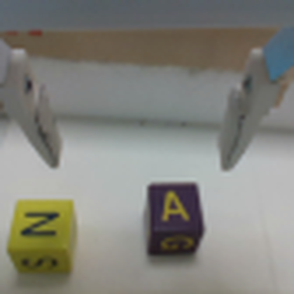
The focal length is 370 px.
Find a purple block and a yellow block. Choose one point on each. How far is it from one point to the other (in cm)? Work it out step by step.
Purple block: pixel (176, 222), depth ≈ 23.7 cm
Yellow block: pixel (43, 239), depth ≈ 22.2 cm
Difference in the image plane ≈ 8.1 cm
Depth difference = 23.7 − 22.2 = 1.5 cm
Total distance = √(difference in the image plane² + depth difference²) = √(8.1² + 1.5²) = 8.2 cm
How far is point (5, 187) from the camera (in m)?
0.28
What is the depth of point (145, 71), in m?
0.29
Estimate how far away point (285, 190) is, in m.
0.31
